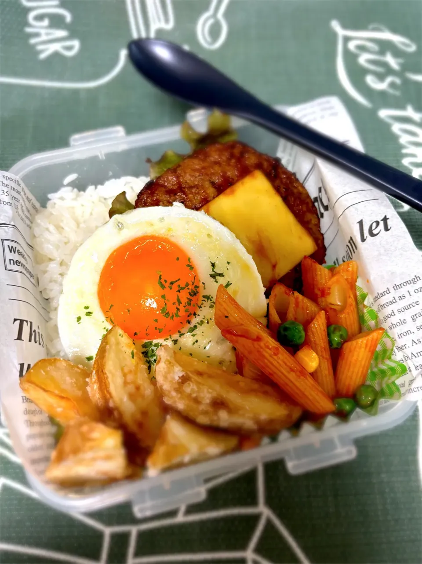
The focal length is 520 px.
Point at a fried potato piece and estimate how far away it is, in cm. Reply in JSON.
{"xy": [222, 396], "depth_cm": 17.7}
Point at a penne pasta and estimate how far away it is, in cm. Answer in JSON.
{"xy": [268, 354], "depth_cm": 18.5}
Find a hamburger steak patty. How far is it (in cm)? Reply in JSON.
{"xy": [224, 175], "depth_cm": 23.5}
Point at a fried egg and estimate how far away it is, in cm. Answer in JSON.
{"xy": [156, 285], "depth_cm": 19.5}
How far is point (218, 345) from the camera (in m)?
0.201
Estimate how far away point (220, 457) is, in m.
0.180
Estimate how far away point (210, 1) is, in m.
0.328
